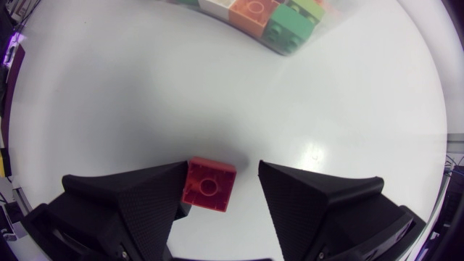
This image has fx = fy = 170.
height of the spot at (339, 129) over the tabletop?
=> 0.0 centimetres
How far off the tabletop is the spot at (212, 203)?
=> 1.9 centimetres
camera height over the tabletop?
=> 12.7 centimetres
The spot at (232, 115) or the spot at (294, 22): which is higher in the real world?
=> the spot at (294, 22)
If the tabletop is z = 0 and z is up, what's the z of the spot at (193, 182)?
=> 1.8 centimetres
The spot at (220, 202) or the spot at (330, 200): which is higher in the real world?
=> the spot at (330, 200)
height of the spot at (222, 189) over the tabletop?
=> 1.9 centimetres
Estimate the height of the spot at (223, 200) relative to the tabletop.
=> 2.0 centimetres
